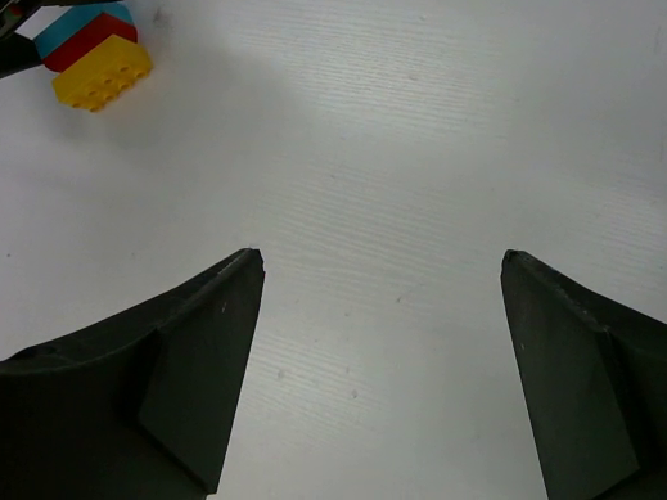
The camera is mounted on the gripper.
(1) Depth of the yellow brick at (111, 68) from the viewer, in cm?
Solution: 35.3
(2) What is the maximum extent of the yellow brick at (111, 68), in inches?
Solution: 2.7
